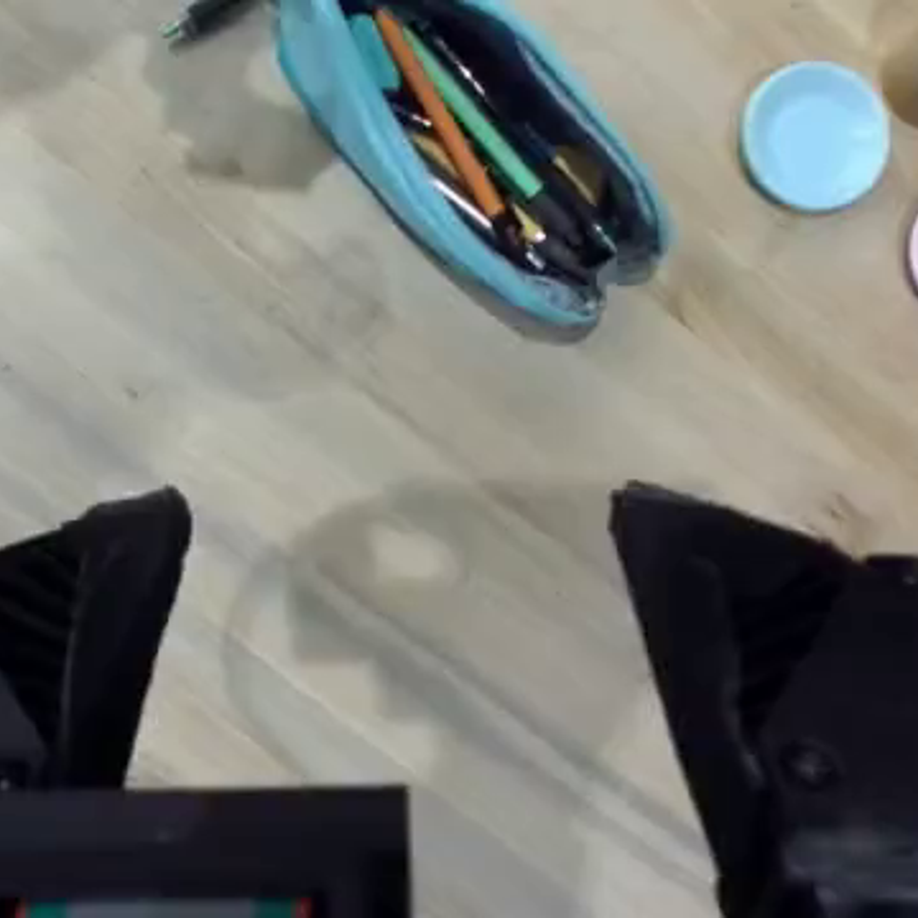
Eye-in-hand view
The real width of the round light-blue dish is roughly 0.078 meters.
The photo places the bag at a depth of 0.436 meters.
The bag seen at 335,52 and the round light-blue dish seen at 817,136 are 0.263 meters apart.
